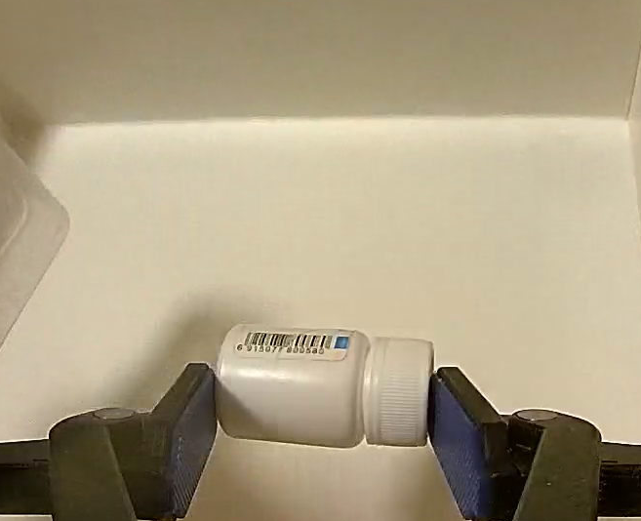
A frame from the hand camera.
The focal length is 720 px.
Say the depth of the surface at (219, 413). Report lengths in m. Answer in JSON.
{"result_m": 0.145}
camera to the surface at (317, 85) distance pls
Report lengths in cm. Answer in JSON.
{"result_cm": 32.7}
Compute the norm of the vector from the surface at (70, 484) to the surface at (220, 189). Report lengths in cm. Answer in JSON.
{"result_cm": 26.6}
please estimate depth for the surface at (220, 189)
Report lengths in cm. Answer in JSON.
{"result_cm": 33.7}
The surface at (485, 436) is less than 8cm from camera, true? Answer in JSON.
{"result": false}
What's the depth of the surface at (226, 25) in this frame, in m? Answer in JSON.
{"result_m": 0.302}
